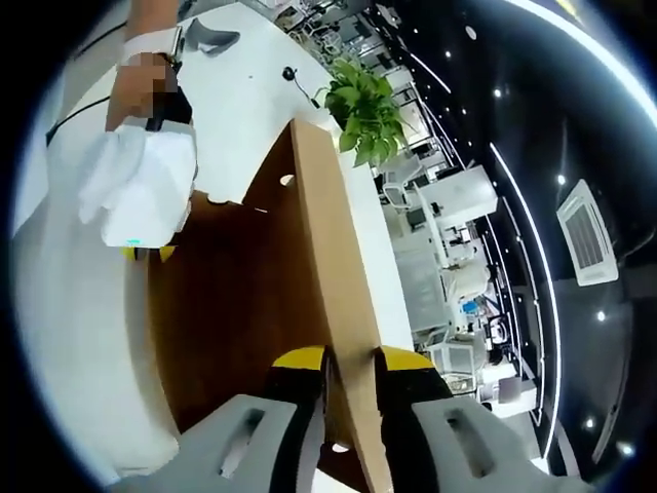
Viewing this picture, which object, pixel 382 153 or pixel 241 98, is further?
pixel 382 153

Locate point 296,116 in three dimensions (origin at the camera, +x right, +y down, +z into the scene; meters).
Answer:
(-0.164, -0.486, 0.658)

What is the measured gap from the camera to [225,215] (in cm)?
24.0

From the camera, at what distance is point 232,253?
0.951ft

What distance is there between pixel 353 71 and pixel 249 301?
2.117 feet

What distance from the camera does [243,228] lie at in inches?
10.45

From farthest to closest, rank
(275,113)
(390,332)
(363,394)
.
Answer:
(390,332) → (275,113) → (363,394)

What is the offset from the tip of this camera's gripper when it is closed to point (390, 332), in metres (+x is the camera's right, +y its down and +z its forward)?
(0.170, 0.243, 0.627)

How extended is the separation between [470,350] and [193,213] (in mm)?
2250

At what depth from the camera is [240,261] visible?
0.946ft

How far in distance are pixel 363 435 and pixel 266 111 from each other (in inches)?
27.90

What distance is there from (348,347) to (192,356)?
233 mm

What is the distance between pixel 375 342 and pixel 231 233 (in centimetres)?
24.0

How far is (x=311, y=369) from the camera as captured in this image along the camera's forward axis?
0.083 meters

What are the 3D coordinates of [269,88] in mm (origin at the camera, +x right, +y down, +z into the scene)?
(-248, -559, 558)

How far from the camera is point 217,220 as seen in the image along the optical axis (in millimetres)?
241

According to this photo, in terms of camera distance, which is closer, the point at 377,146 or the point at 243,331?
the point at 243,331

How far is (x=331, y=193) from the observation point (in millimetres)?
143

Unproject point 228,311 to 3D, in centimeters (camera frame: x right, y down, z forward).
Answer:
(-15.7, 8.3, 26.4)

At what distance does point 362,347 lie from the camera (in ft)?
0.372

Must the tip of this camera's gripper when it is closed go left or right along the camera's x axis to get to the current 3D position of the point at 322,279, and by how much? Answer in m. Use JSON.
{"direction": "left", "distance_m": 0.022}

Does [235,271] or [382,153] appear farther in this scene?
[382,153]

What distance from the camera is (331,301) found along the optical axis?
0.115 metres

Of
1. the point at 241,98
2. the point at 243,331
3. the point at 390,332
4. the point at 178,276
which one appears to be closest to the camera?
the point at 178,276

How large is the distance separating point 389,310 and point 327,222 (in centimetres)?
73.4

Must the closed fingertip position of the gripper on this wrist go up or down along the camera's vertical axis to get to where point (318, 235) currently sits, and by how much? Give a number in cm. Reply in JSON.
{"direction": "up", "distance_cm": 6.5}

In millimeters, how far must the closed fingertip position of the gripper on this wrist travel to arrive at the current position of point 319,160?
127
